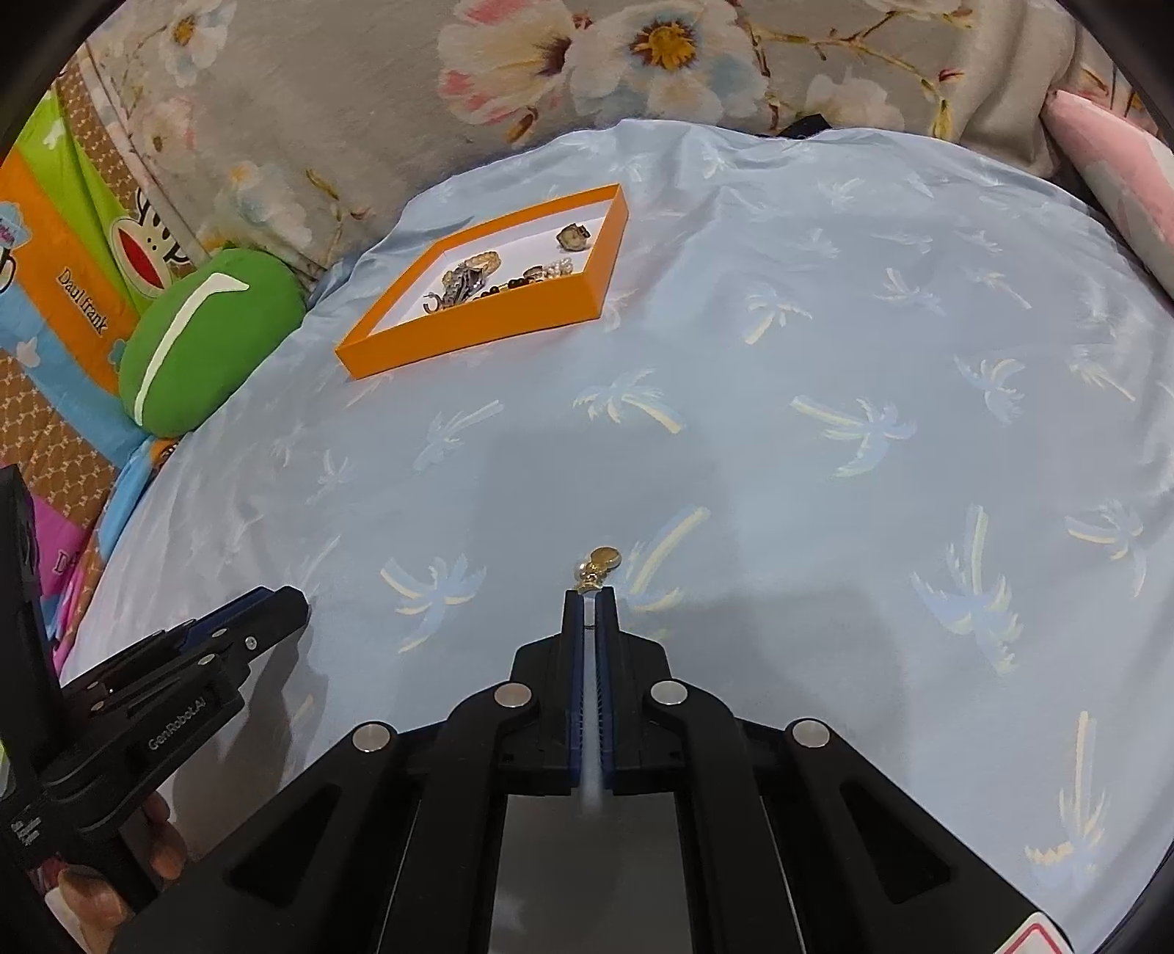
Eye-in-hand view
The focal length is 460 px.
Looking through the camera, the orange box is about 0.27 meters away.
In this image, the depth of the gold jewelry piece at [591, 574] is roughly 0.14 meters.
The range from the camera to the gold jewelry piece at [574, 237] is 0.32 meters.
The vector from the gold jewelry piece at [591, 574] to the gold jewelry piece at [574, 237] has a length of 0.29 meters.
